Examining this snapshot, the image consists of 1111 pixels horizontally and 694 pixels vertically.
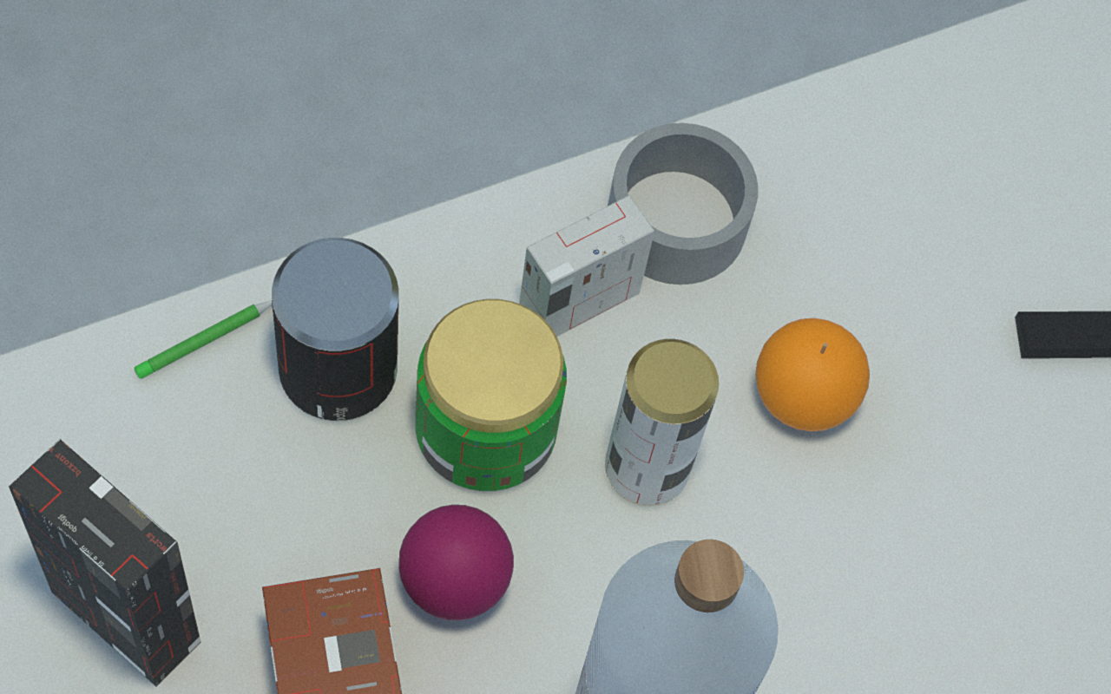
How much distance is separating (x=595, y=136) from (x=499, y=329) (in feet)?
3.490

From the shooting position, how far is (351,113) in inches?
90.13

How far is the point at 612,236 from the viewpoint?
1.310 meters

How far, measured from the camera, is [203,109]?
2277mm

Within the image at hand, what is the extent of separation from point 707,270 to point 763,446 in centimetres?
12.1

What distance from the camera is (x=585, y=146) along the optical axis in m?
2.293

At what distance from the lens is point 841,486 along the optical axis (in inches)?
52.89

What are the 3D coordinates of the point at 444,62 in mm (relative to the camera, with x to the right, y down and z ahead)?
(-119, -308, 2326)

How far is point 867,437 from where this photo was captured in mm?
1359

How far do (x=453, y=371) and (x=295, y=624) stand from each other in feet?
0.557

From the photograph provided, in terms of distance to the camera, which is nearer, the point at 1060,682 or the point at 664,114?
the point at 1060,682

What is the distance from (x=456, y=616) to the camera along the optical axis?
1251 millimetres

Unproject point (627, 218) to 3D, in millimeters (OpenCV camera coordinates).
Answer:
(44, -79, 1317)

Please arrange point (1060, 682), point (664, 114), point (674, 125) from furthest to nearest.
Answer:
point (664, 114)
point (674, 125)
point (1060, 682)

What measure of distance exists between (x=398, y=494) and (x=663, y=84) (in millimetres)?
1103

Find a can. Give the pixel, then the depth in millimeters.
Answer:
(660, 421), 1210 millimeters

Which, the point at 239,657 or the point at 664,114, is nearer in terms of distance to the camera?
the point at 239,657

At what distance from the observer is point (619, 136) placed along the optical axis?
7.551 ft
